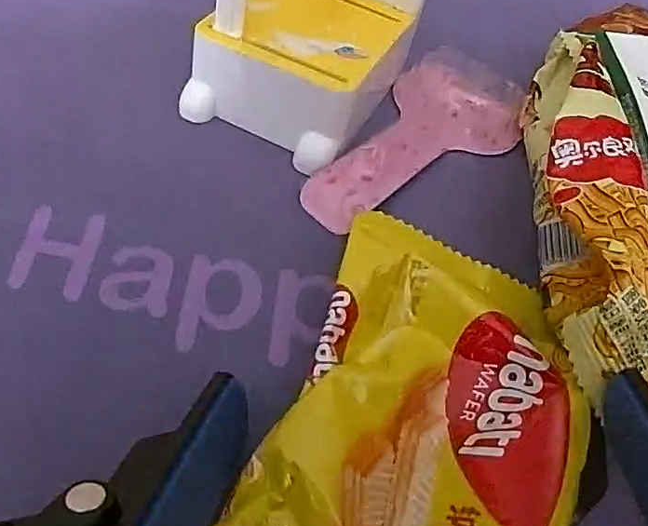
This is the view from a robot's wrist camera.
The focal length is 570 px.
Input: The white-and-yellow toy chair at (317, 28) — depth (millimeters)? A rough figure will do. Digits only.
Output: 169
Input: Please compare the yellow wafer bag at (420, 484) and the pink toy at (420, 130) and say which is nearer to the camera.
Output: yellow wafer bag
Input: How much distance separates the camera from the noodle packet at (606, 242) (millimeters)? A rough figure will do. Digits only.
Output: 114
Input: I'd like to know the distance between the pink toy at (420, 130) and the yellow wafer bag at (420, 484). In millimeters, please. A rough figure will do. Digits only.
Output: 123
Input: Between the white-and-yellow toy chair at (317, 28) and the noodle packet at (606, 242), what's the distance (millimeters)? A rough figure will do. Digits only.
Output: 109
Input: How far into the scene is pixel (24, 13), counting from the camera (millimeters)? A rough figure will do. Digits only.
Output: 195
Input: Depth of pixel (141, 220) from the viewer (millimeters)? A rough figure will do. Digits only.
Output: 152
